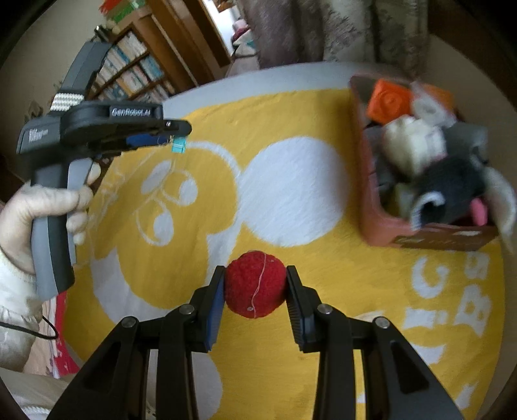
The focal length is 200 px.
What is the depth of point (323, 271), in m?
0.172
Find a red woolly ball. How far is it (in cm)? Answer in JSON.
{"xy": [255, 286], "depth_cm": 9.4}
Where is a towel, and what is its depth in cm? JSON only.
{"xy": [291, 181], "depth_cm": 22.6}
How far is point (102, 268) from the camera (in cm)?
26.7
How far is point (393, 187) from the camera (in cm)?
14.2
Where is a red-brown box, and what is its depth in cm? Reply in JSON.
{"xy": [368, 194], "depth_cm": 14.3}
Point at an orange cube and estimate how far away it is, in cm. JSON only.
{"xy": [389, 100], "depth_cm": 14.9}
